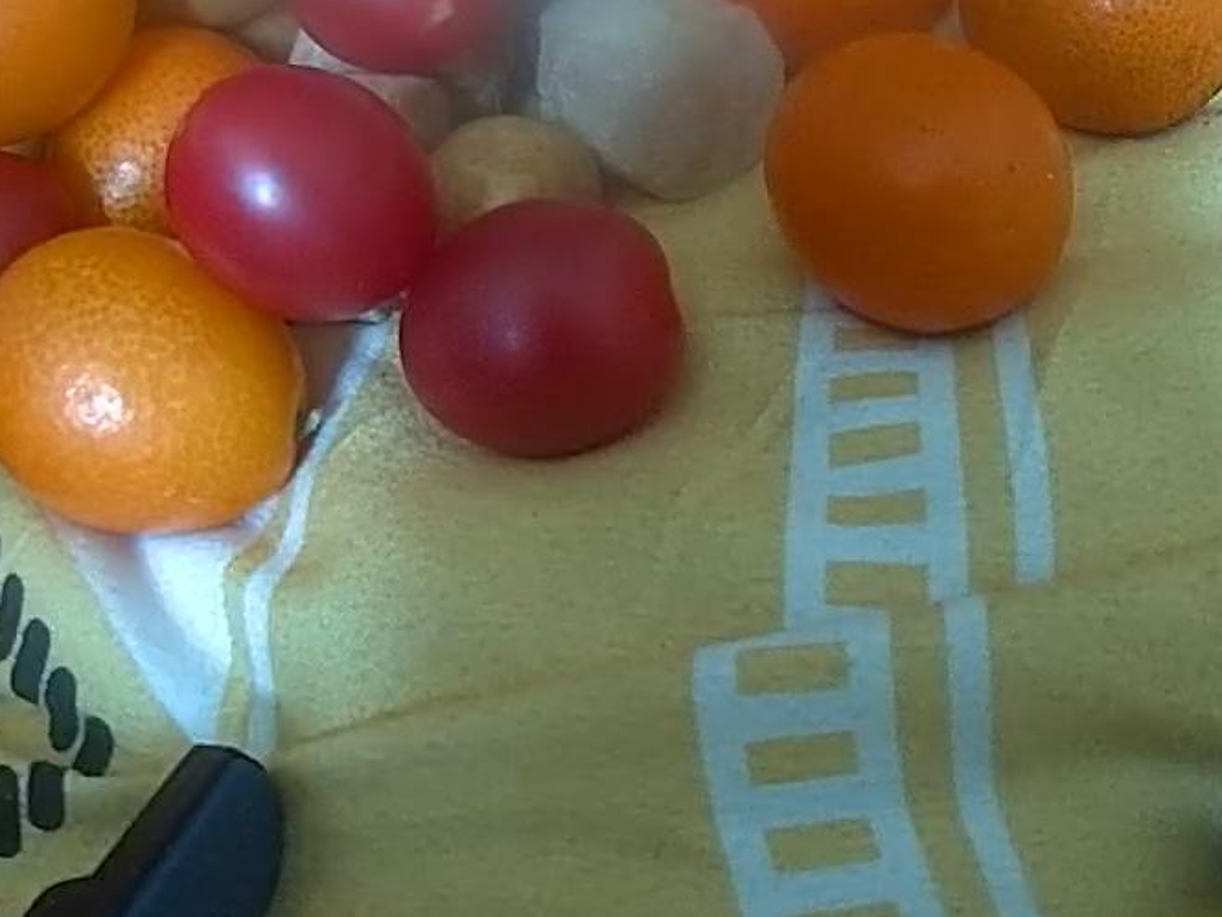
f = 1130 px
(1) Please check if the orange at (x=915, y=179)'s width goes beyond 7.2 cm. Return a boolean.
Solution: False
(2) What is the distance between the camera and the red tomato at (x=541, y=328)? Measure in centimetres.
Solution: Seen from the camera, the red tomato at (x=541, y=328) lies at a depth of 11.0 cm.
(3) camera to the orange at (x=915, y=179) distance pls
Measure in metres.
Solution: Looking through the camera, the orange at (x=915, y=179) is about 0.111 m away.
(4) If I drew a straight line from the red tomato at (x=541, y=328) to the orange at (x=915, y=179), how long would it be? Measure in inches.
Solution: The actual distance between the red tomato at (x=541, y=328) and the orange at (x=915, y=179) is close to 1.6 in.
